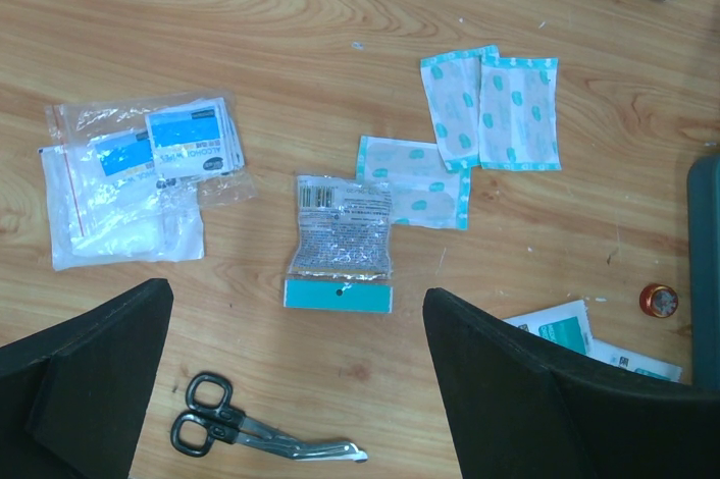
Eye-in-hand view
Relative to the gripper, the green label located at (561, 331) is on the right.
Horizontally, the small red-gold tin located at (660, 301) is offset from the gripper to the right.
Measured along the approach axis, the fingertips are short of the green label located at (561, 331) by 8.1 centimeters.
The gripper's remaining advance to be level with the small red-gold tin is 10.2 centimeters.
